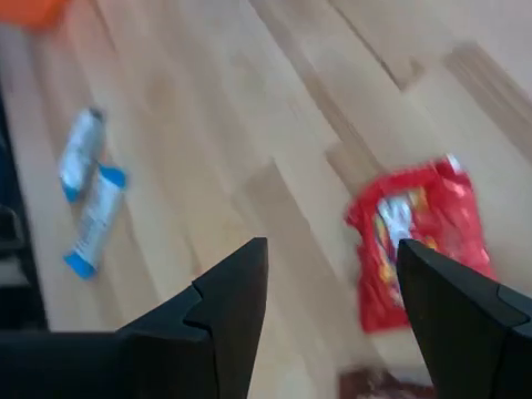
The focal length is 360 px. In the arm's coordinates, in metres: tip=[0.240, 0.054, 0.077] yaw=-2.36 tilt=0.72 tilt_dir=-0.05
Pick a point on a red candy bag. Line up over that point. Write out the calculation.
Red candy bag: pixel (417, 205)
Where the gripper would land: (416, 256)
Gap right in the picture ≈ 0.003 m
Gap up in the picture ≈ 0.025 m
Picture right, in the arm's axes = (cos(yaw), sin(yaw)) = (cos(-2.36), sin(-2.36)) = (-0.710, -0.704)
Picture up, in the arm's axes = (-sin(yaw), cos(yaw)) = (0.704, -0.710)
Move = gap right * picture right + gap up * picture up = 0.003 * (-0.710, -0.704) + 0.025 * (0.704, -0.710) = (0.015, -0.020) m
Target = tip + move = (0.240, 0.054) + (0.015, -0.020) = (0.255, 0.034) m
Length of the move = sqrt(0.015^2 + (-0.020)^2) = 0.025 m
Lined up before moving (within 0.02 m)? 0.025 >= 0.02, so no
